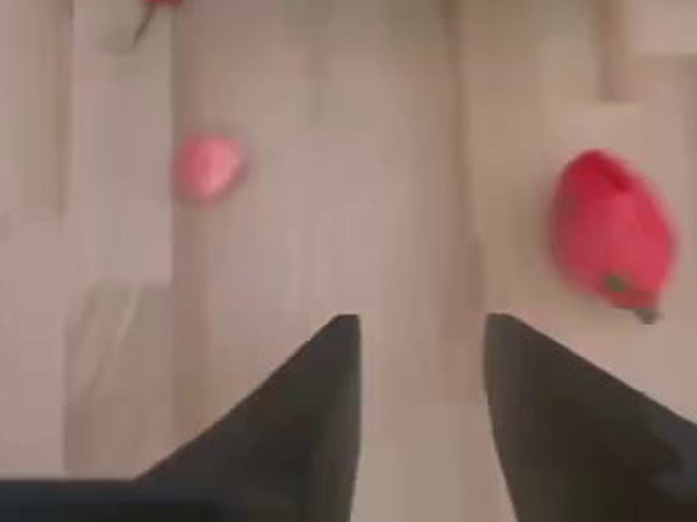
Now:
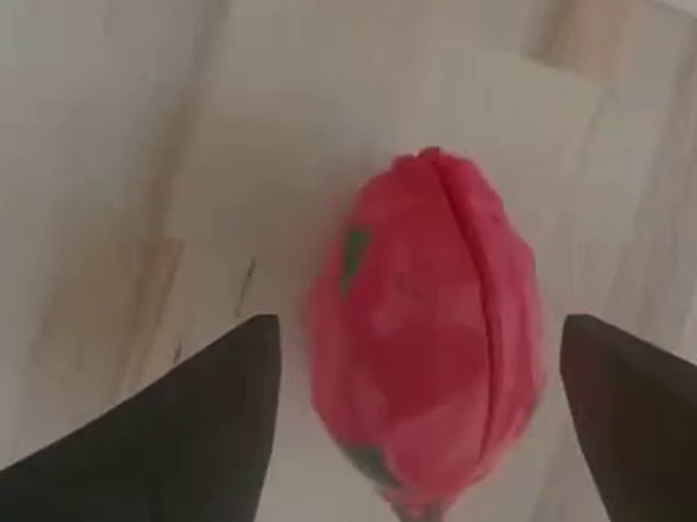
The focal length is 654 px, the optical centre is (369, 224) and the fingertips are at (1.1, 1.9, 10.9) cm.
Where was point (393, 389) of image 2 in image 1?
[606, 251]
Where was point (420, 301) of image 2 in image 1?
[603, 213]
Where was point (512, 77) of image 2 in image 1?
[599, 113]
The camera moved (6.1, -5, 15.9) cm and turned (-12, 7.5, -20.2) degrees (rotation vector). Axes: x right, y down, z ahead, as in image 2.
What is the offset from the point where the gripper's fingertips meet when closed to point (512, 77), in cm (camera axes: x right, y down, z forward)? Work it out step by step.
In image 1: (599, 113)
Lens distortion: small
With the camera's turn undone = (599, 113) rotated by (12, -7.5, 20.2) degrees = (564, 49)
Parallax in x = 564 - 512 = 52 px
Pixels from centre = 564 - 369 = 195 px
Depth = (focal length * move right - pixels from centre * move ahead) / parallax = (654 * 6.1 - 195 * 15.9) / 52 = (3989.4 - 3100.5) / 52 = 888.9 / 52 = 17.1 cm
Right of the camera = (x - centre x) * depth / focal length = (512 - 369) * 17.1 / 654 = 3.7 cm
Down from the camera = (y - centre y) * depth / focal length = (77 - 224) * 17.1 / 654 = -3.8 cm
Offset = (right, down, depth) - fingertips = (3.7, -3.8, 17.1) - (1.1, 1.9, 10.9) = (2.6, -5.7, 6.2) cm
If I closed now, would that point be between the fingertips? no
